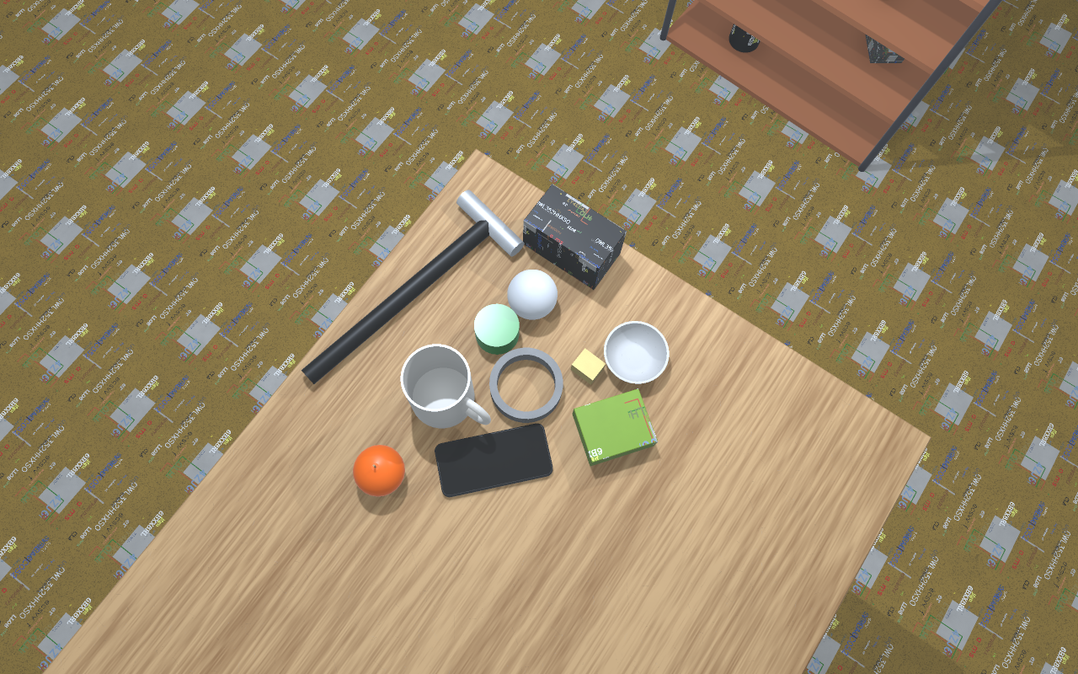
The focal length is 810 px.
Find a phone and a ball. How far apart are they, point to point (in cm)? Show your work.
Phone: at (493, 460), depth: about 103.8 cm
Ball: at (532, 294), depth: about 104.9 cm
Difference in the image plane: about 21.8 cm
Depth difference = 104.9 - 103.8 = 1.1 cm
Straight-line distance = sqrt(difference in the image plane^2 + depth difference^2) = sqrt(21.8^2 + 1.1^2) = 21.8 cm
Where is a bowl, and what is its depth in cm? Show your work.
Position in the image: (636, 352)
Edges: (613, 329), (659, 374)
Span in the image = sqrt((659 - 613)^2 + (374 - 329)^2) = 64 px
Real span: about 8.5 cm
Depth = focal length * real span / span in the image = 810 * 8.5 / 64 = 107.6 cm
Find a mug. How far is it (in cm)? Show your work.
Position in the image: (440, 387)
Edges: (422, 347), (455, 425)
Span in the image = sqrt((455 - 422)^2 + (425 - 347)^2) = 85 px
Real span: about 10.6 cm
Depth = focal length * real span / span in the image = 810 * 10.6 / 85 = 101.0 cm
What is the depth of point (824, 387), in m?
1.088
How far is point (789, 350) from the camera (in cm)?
110.3
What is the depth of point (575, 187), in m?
1.970
